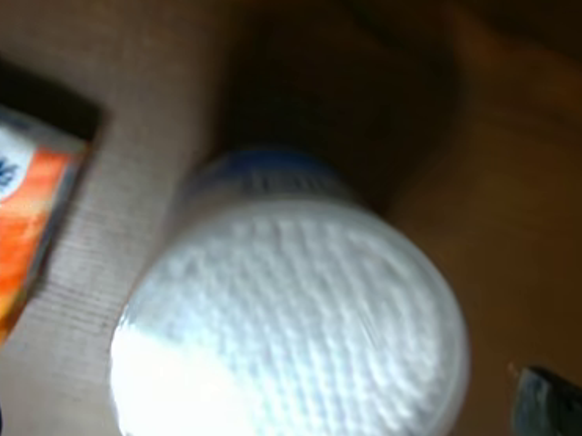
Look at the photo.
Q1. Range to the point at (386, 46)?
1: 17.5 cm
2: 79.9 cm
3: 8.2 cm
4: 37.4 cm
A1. 1

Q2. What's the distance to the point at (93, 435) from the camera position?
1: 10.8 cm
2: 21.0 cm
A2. 2

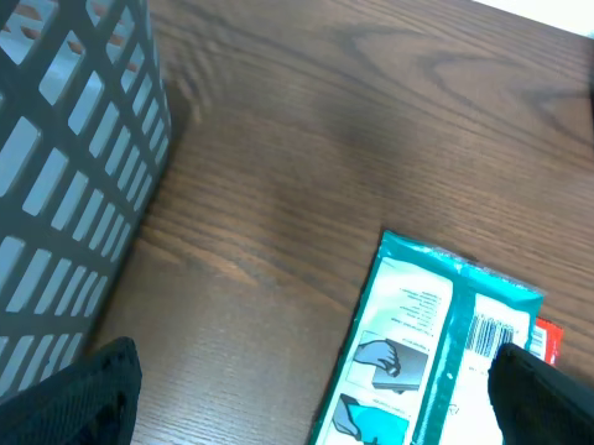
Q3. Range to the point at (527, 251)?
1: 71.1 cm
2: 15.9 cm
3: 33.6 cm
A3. 3

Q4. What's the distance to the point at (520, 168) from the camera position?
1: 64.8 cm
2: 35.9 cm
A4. 2

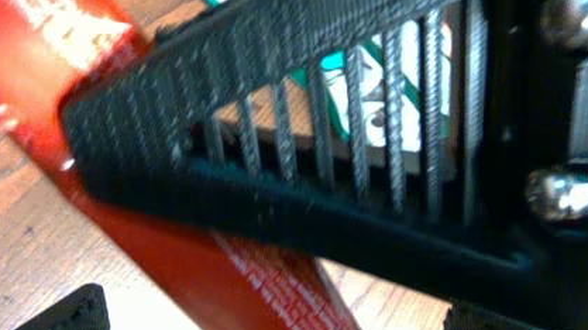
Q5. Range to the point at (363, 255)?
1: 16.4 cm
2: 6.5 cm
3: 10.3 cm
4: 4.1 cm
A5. 2

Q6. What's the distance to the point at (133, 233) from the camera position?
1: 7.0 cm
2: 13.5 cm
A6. 1

